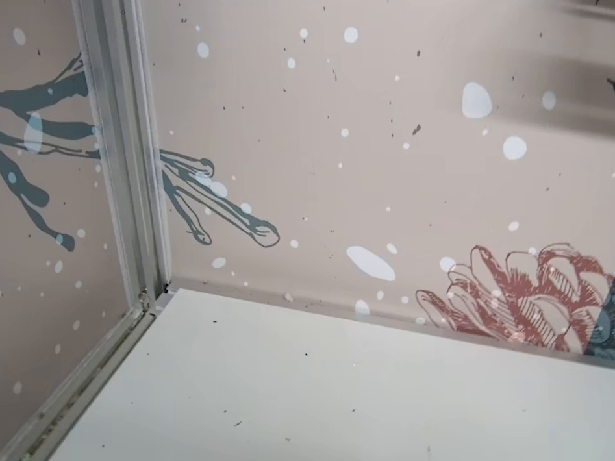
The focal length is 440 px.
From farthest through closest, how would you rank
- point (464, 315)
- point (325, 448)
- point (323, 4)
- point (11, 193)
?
1. point (464, 315)
2. point (323, 4)
3. point (11, 193)
4. point (325, 448)

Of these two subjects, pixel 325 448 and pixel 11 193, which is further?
pixel 11 193

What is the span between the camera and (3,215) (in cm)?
38.6

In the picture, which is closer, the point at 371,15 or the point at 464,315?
the point at 371,15

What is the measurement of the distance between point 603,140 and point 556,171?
0.05 meters

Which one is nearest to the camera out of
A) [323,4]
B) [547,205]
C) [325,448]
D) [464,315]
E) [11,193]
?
[325,448]

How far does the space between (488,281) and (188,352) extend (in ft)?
1.12

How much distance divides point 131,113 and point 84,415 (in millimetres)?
274

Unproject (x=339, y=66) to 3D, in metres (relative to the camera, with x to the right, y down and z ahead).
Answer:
(0.035, -0.149, 0.440)

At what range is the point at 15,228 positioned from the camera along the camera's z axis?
39.8 cm

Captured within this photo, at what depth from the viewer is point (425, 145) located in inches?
17.79

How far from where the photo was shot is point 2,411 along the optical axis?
1.330 ft

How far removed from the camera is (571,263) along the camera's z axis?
1.531 ft

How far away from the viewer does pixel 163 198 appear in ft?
1.78

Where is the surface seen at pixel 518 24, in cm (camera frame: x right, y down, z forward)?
(19.3, -17.4, 39.0)

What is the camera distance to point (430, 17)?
404 millimetres

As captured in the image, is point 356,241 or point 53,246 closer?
point 53,246

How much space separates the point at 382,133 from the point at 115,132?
0.27 metres

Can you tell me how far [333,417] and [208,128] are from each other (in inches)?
12.14

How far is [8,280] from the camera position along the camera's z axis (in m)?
0.40

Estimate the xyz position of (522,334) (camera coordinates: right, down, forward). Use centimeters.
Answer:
(26.9, 12.1, 51.2)

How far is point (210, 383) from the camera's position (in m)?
0.42

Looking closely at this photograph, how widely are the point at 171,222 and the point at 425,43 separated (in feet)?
1.13
